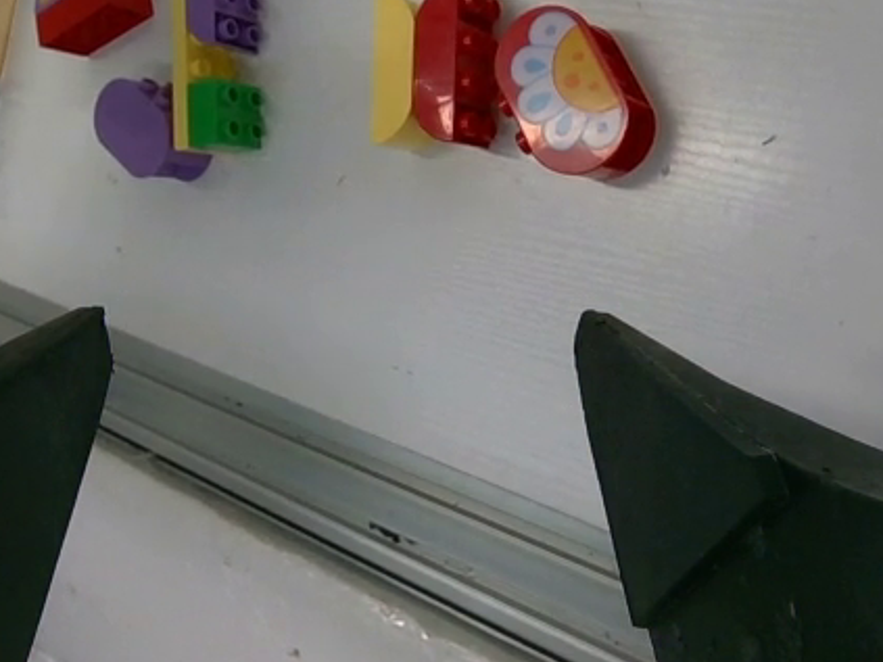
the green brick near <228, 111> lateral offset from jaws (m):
left: 0.063
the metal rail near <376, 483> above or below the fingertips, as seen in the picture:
below
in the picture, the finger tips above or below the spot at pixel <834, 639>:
above
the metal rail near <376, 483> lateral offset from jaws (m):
right: 0.008
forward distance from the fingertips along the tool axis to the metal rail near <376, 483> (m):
0.069
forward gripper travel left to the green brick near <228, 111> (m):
0.210
